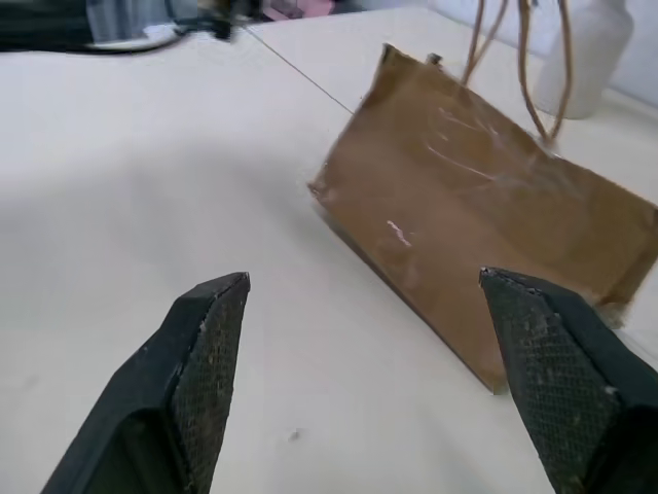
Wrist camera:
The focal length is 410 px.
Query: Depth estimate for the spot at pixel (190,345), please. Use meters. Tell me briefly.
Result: The estimated depth of the spot at pixel (190,345) from the camera is 0.067 m.
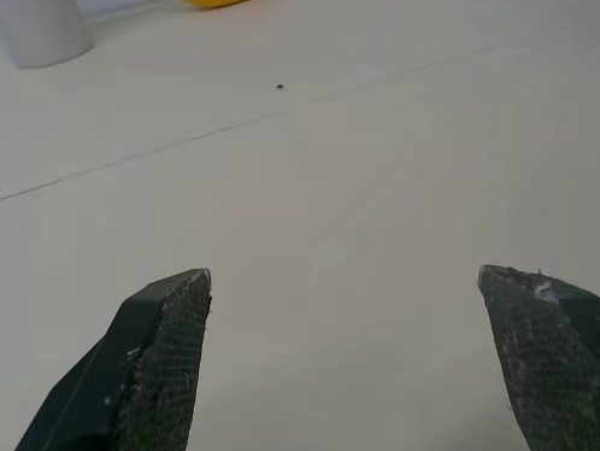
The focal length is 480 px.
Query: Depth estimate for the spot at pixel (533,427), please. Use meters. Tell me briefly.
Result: The estimated depth of the spot at pixel (533,427) from the camera is 0.079 m.
